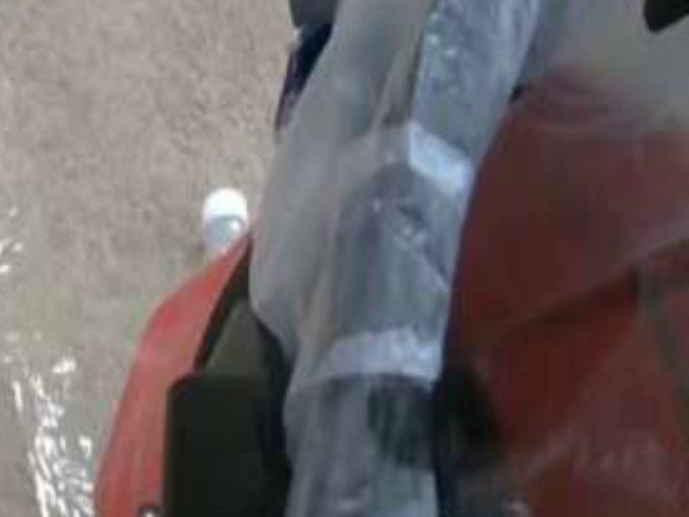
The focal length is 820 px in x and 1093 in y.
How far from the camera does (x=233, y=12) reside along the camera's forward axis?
69.0cm

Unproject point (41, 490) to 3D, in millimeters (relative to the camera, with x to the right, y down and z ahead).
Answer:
(-173, 99, 445)

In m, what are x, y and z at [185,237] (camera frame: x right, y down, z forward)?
(-0.113, -0.012, 0.573)

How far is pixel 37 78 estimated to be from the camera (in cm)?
54.8

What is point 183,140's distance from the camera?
0.61 metres

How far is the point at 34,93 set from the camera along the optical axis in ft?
1.77

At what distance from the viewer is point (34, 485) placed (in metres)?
0.44

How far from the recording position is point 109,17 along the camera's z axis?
606 millimetres

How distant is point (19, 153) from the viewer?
0.52 metres

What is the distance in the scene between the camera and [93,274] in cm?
51.7

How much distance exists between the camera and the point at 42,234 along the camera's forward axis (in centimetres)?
50.6

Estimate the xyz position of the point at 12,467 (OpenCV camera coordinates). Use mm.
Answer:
(-188, 88, 439)
